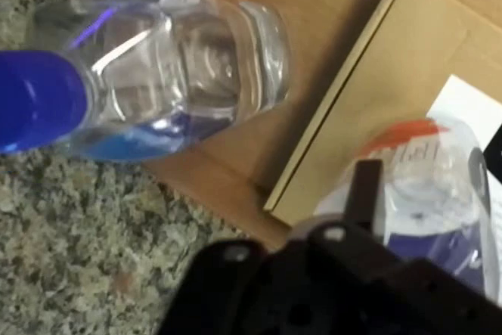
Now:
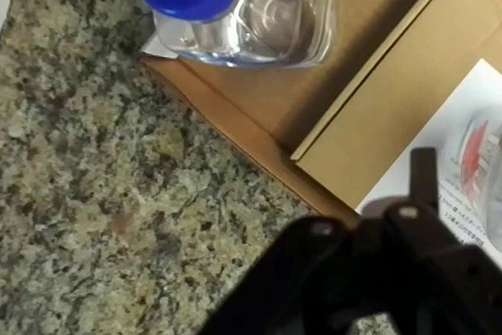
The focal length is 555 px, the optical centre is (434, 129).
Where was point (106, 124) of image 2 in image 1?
[86, 188]
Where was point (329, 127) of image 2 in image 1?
[297, 172]
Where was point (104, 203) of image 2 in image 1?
[103, 265]
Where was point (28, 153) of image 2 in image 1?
[22, 225]
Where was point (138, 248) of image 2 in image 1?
[144, 304]
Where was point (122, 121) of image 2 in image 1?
[101, 183]
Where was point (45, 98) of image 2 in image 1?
[25, 171]
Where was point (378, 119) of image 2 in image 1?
[348, 157]
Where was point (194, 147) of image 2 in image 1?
[175, 200]
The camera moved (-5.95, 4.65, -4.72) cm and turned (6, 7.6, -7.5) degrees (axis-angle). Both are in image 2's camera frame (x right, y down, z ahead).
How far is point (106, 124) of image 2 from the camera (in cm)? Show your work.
Match in image 1: (86, 188)
Lens distortion: small
Corrected for the turn = (86, 188) rotated by (-6, -7.6, 7.5) degrees = (-42, 200)
Parallax in x = -42 - 106 = -148 px
Pixels from centre = -42 - 434 = -476 px
Depth = (focal length * move right - pixels from centre * move ahead) / parallax = (555 * (-5.95) - (-476) * (-4.72)) / (-148) = (-3302.25 - 2246.72) / (-148) = -5548.97 / (-148) = 37.5 cm
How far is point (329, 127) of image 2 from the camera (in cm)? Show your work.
Match in image 1: (297, 172)
Lens distortion: small
Corrected for the turn = (297, 172) rotated by (-6, -7.6, 7.5) degrees = (205, 210)
Parallax in x = 205 - 329 = -124 px
Pixels from centre = 205 - 434 = -229 px
Depth = (focal length * move right - pixels from centre * move ahead) / parallax = (555 * (-5.95) - (-229) * (-4.72)) / (-124) = (-3302.25 - 1080.88) / (-124) = -4383.13 / (-124) = 35.3 cm
